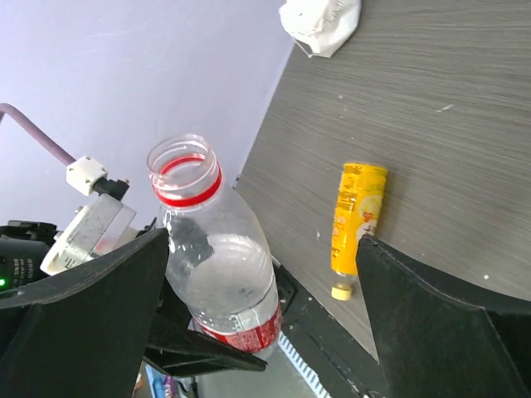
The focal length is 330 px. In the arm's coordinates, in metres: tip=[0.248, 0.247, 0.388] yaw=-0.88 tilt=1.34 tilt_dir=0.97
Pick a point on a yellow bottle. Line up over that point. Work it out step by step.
Yellow bottle: at (362, 186)
Where the gripper would land: (504, 284)
Offset right in the image ≈ -0.136 m
Offset up in the image ≈ 0.145 m
Image right, in the arm's axes = (cos(yaw), sin(yaw)) = (cos(-0.88), sin(-0.88)) = (0.637, -0.771)
Image up, in the arm's axes = (-sin(yaw), cos(yaw)) = (0.771, 0.637)
Move = offset right × image right + offset up × image up = -0.136 × (0.637, -0.771) + 0.145 × (0.771, 0.637) = (0.025, 0.197) m
Target = tip + move = (0.248, 0.247) + (0.025, 0.197) = (0.273, 0.444) m
Length of the move = √(0.025² + 0.197²) = 0.199 m
Lined up already (within 0.02 m)? 0.199 ≥ 0.02, so no
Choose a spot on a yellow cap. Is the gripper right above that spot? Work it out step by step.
Yellow cap: at (342, 292)
Where the gripper would land: (504, 284)
Offset right in the image ≈ -0.210 m
Offset up in the image ≈ -0.003 m
Image right, in the arm's axes = (cos(yaw), sin(yaw)) = (cos(-0.88), sin(-0.88)) = (0.637, -0.771)
Image up, in the arm's axes = (-sin(yaw), cos(yaw)) = (0.771, 0.637)
Move = offset right × image right + offset up × image up = -0.210 × (0.637, -0.771) + (-0.003) × (0.771, 0.637) = (-0.136, 0.160) m
Target = tip + move = (0.248, 0.247) + (-0.136, 0.160) = (0.112, 0.407) m
Length of the move = √((-0.136)² + 0.160²) = 0.210 m
Lined up (within 0.02 m)? 0.210 ≥ 0.02, so no
